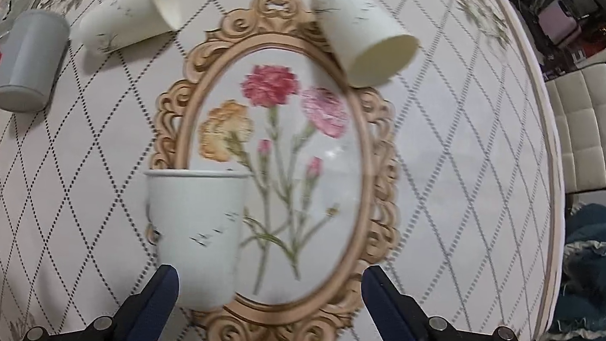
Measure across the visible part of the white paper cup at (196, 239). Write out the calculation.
Physical size ≈ 5.2 cm
Opposite edges: (156, 239), (240, 241)
Size in pixels = √((240 − 156)² + (241 − 239)²) = 84 px
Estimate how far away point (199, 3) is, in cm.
21.7
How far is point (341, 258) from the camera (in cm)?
20.5
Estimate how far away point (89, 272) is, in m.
0.20
